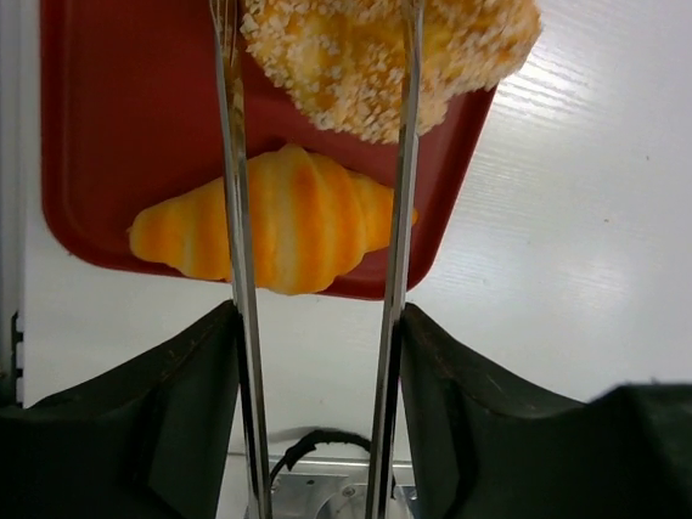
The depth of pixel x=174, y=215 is 24.0 centimeters.
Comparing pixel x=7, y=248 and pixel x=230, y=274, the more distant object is pixel x=7, y=248.
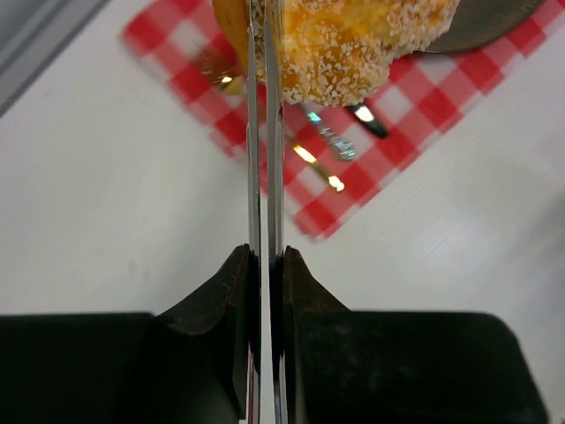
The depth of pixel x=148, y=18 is 35.2 centimeters.
